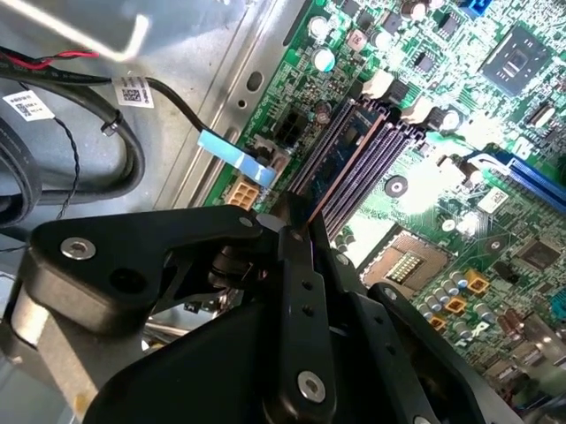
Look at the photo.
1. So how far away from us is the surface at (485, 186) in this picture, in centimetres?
18.3 cm.
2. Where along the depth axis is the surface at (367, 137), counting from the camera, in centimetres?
14.4 cm.
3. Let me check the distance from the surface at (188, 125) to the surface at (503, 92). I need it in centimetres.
14.8 cm.
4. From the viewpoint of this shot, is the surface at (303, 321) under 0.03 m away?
No.
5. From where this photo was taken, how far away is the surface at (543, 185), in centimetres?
17.9 cm.
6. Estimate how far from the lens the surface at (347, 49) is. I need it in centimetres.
14.4 cm.
